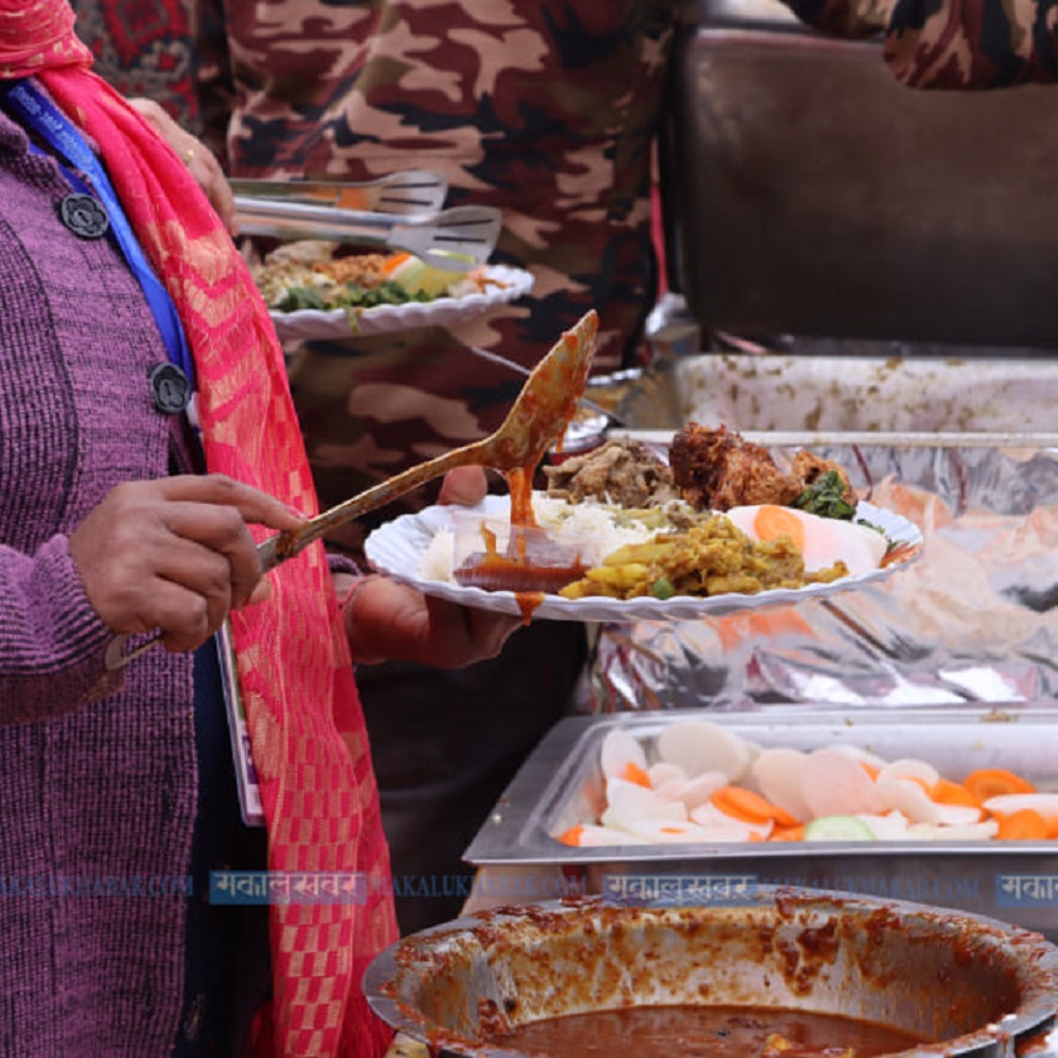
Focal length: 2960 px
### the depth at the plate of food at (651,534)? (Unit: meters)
1.36

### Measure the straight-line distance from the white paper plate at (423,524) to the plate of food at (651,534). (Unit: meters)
0.11

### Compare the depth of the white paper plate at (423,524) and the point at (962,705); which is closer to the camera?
white paper plate at (423,524)

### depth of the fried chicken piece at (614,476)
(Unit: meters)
1.48

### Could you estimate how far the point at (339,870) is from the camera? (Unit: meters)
1.34

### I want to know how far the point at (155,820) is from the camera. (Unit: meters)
1.25

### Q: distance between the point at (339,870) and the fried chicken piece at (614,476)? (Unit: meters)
0.26

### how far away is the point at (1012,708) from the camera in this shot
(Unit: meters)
1.86

